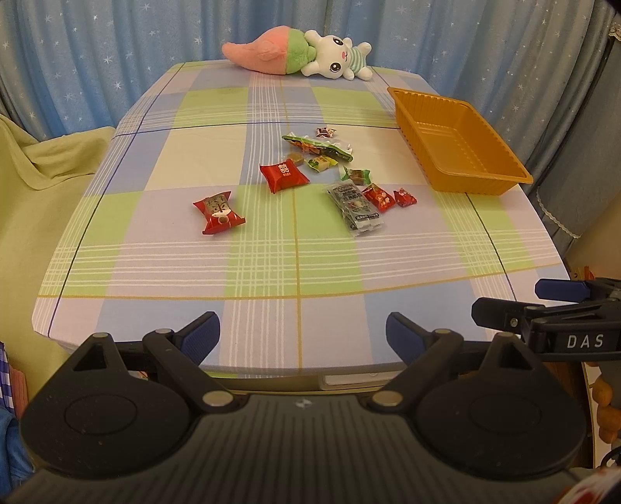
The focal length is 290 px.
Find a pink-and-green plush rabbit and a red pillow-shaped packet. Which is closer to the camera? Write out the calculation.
Pink-and-green plush rabbit: at (299, 56), depth: about 58.9 cm
Red pillow-shaped packet: at (284, 176), depth: about 38.0 cm
Compare the depths: 38.0 < 58.9
Closer to the camera: red pillow-shaped packet
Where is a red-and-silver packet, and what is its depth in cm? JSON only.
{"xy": [219, 212], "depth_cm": 32.6}
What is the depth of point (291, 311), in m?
0.29
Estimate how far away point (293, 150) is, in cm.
45.6
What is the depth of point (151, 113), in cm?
51.4
